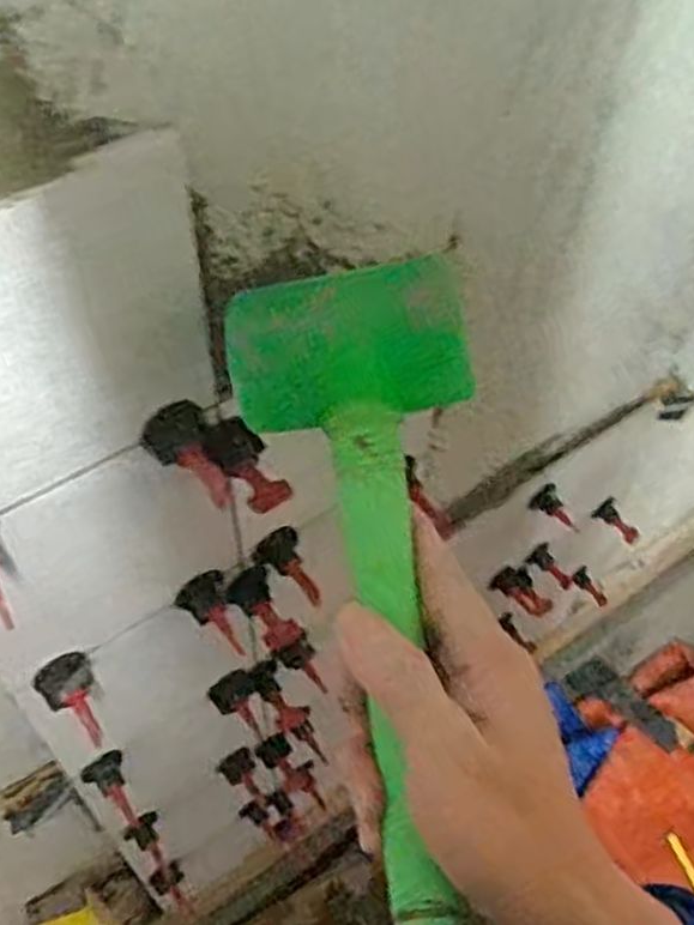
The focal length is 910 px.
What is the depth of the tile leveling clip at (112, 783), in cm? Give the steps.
Opposite edges: (112, 749), (128, 824)
Actual size ≈ 5.3 cm
Size in pixels = √((128 - 112)² + (824 - 749)²) = 77 px
Distance from the camera = focal length × actual size / size in pixels = 910 × 5.3 / 77 = 62.6 cm
